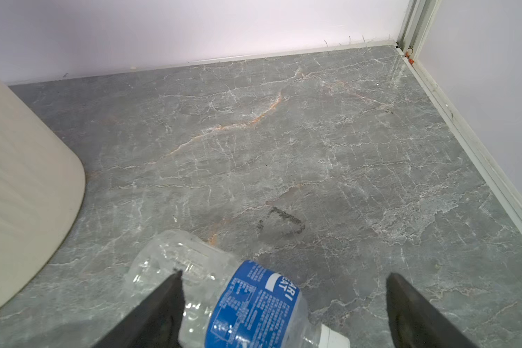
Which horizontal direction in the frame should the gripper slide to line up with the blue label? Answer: left
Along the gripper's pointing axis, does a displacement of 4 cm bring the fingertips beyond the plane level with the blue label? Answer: Yep.
